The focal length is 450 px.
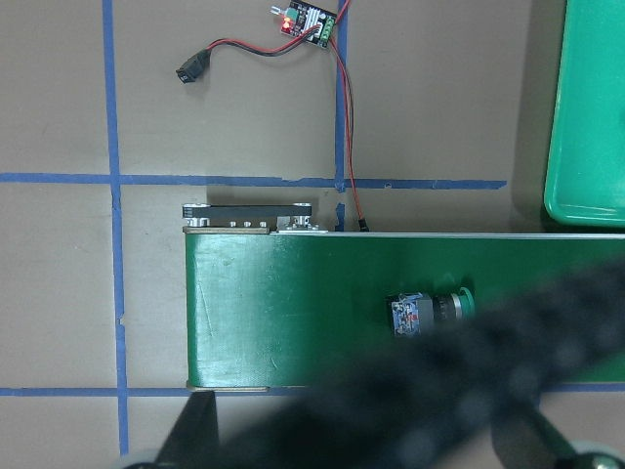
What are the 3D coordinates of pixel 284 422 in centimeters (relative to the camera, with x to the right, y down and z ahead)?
(-1.2, 7.3, 17.8)

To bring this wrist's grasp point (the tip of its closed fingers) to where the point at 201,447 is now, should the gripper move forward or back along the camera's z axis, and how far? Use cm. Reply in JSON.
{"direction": "back", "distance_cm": 3.2}

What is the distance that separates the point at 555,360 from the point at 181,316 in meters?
0.38

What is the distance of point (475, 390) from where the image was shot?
0.695 feet

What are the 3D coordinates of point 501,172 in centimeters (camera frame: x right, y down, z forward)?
(20.5, -7.0, 49.9)

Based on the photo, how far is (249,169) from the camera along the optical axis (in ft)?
1.60

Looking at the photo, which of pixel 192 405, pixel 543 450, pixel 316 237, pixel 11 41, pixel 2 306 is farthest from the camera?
pixel 2 306

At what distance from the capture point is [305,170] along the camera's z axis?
1.606 ft

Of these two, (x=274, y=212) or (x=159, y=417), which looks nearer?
(x=274, y=212)

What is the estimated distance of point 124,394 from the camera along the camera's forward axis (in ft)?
1.68

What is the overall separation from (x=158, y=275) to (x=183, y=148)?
14.0 cm

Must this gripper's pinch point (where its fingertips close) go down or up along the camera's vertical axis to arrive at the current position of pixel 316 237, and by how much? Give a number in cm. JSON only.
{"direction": "up", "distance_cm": 5.6}

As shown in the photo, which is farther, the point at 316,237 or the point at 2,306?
the point at 2,306

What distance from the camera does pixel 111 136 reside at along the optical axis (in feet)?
1.56

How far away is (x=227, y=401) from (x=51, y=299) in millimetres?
223

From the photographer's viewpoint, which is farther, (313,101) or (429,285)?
(313,101)

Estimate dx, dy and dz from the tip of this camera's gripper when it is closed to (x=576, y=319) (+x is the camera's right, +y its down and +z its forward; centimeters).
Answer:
(14.4, -0.8, 11.0)

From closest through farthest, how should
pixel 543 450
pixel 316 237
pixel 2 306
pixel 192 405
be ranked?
1. pixel 543 450
2. pixel 192 405
3. pixel 316 237
4. pixel 2 306

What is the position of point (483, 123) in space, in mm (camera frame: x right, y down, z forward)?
(183, -122, 492)

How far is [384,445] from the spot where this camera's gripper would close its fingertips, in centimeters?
3.3

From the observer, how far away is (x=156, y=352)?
0.51 metres

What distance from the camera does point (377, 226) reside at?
1.640ft

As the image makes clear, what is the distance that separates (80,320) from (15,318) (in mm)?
71

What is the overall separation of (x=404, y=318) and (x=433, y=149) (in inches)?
7.41

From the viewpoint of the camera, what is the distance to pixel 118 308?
0.50 metres

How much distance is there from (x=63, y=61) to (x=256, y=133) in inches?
8.23

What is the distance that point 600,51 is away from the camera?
48.4cm
